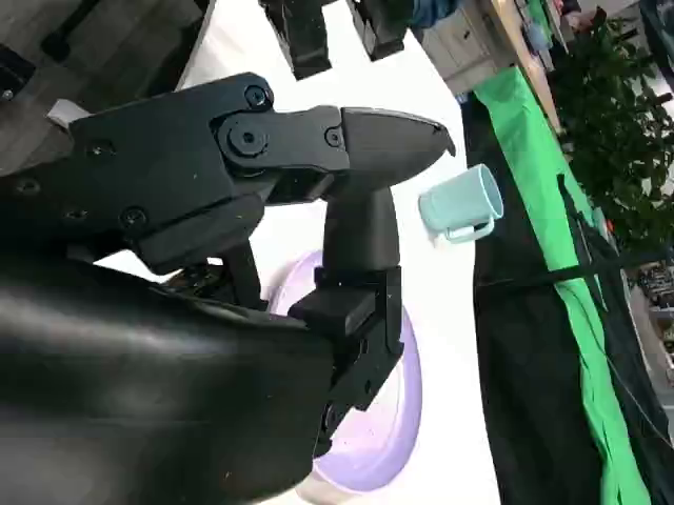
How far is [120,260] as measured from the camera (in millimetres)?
228

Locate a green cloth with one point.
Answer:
[557,241]
